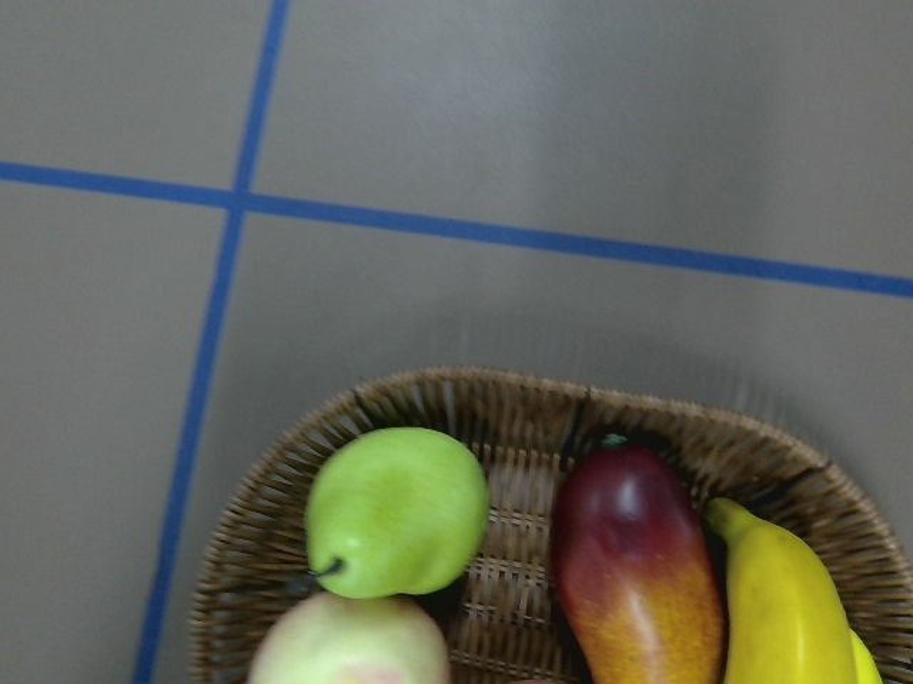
<question>I'm about to grab the green pear located at column 397, row 502. How wide is it (inches)? Return JSON.</question>
<answer>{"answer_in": 2.7}</answer>
<question>distance from camera to the green pear located at column 397, row 502 (inches)? Return JSON.</question>
<answer>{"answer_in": 9.3}</answer>
<question>Could you estimate how far the wicker basket located at column 524, row 423 is from the camera (inches)? Return JSON.</question>
<answer>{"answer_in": 11.0}</answer>
